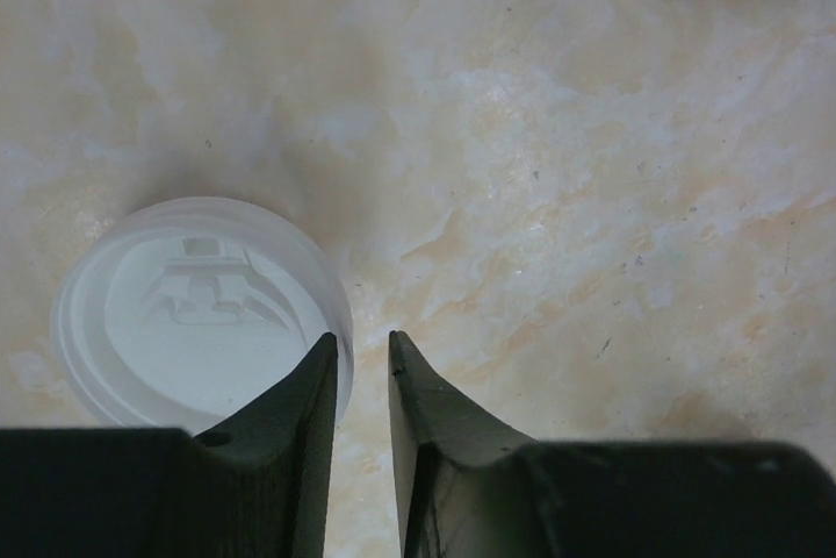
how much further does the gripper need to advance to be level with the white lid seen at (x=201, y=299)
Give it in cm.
1.3
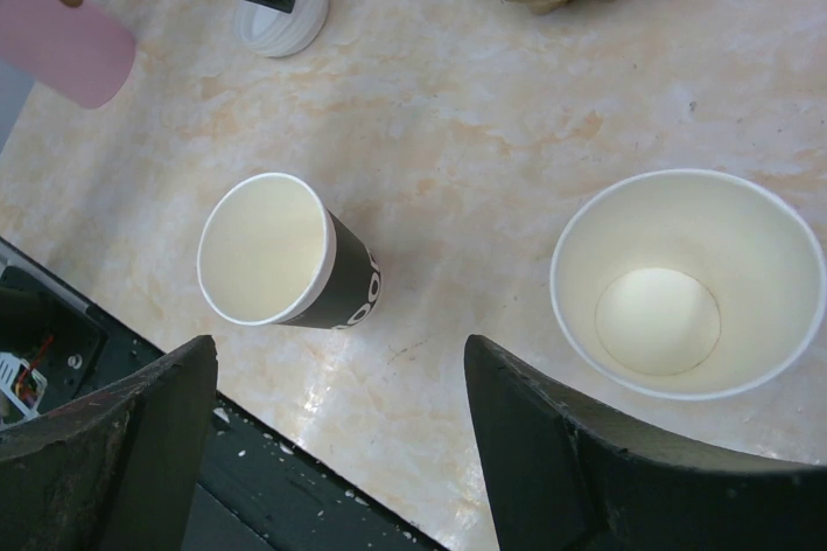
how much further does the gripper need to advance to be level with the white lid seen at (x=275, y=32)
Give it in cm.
36.2
